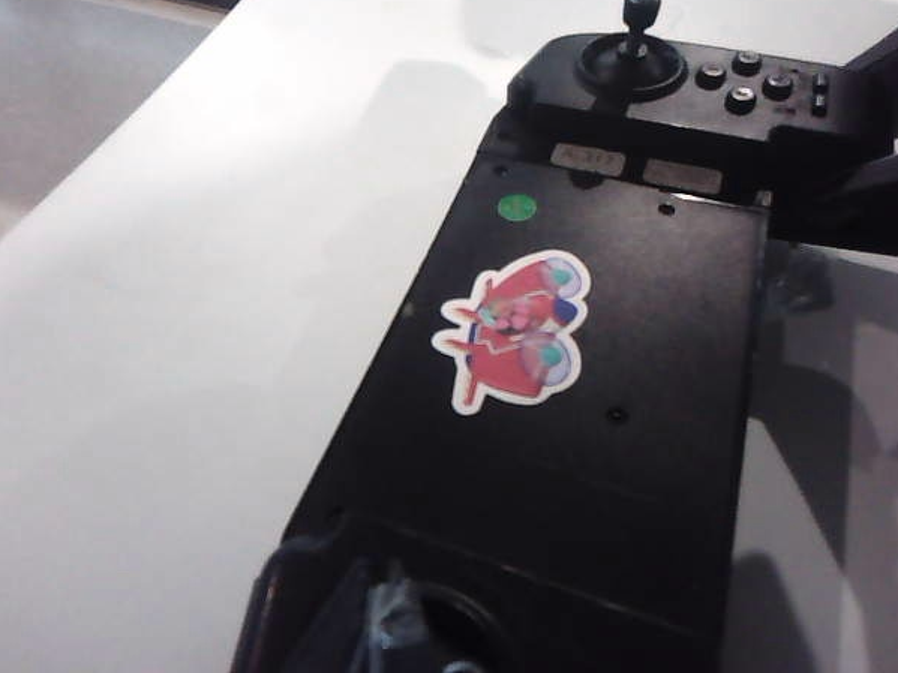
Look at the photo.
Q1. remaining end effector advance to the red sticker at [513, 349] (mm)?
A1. Looks like 66 mm.

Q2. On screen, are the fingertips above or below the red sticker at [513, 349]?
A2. The fingertips appear below the red sticker at [513, 349] in the camera image.

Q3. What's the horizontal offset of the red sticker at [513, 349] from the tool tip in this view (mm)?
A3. Approximately 25 mm to the right.

